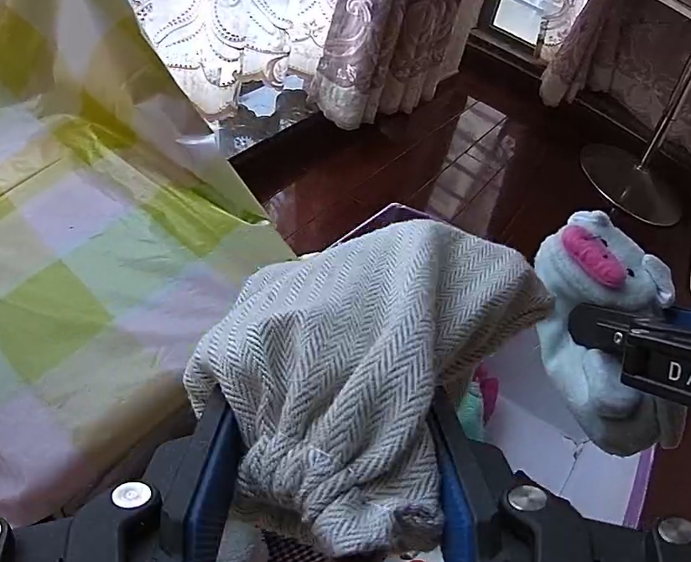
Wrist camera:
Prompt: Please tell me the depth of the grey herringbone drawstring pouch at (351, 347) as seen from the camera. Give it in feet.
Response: About 0.4 feet

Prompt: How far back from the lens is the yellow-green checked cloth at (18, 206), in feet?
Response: About 0.9 feet

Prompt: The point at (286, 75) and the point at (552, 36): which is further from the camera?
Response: The point at (552, 36)

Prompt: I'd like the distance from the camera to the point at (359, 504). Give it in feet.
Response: About 0.3 feet

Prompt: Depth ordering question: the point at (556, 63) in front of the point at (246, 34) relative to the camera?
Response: Nope

